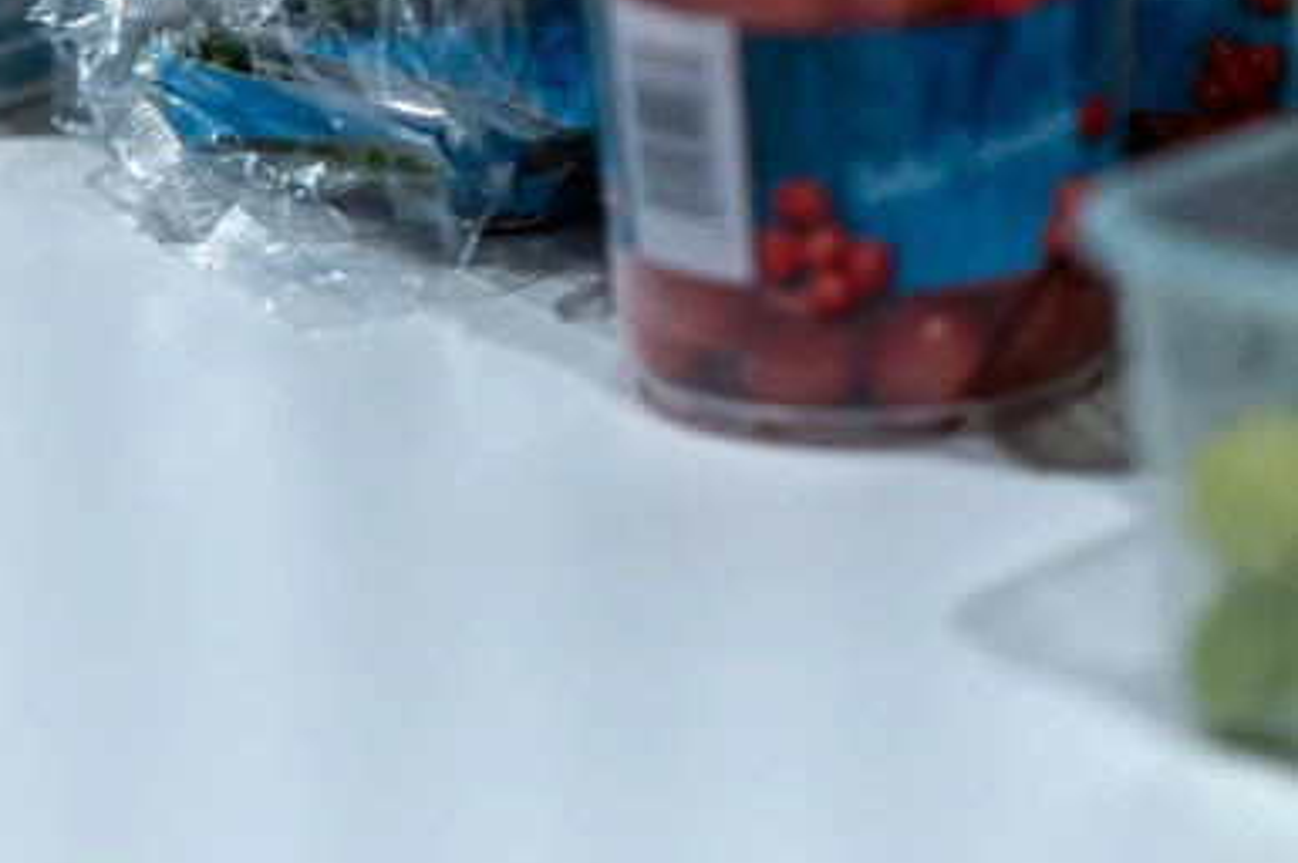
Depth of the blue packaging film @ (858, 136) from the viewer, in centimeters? 93.2
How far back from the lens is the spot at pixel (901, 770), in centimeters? 87.3
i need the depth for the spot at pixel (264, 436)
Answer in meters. 0.991
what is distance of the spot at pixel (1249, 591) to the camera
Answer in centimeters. 85.7
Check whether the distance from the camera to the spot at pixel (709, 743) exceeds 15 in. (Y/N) Y.
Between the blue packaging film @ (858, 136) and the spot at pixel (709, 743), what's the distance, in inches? 4.3
